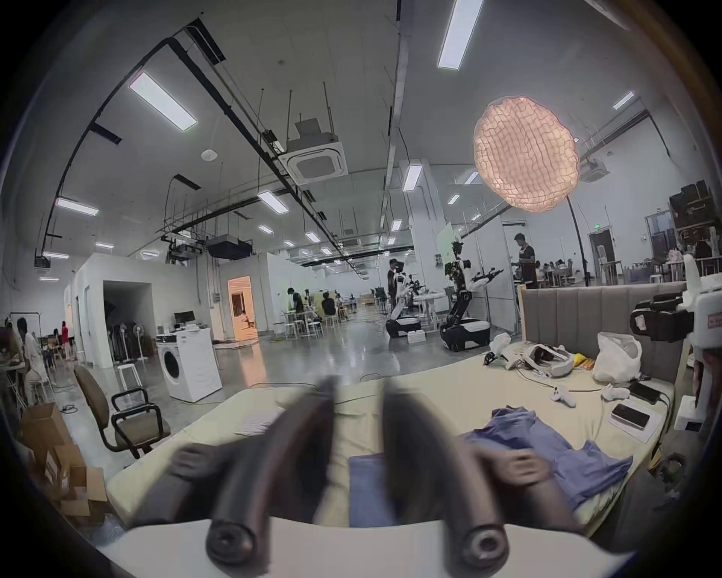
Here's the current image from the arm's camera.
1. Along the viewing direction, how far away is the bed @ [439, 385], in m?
About 0.95 m
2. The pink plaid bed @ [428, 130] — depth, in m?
Not in this picture
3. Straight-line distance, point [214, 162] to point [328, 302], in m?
About 5.58 m
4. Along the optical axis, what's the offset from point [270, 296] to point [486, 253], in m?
About -3.61 m
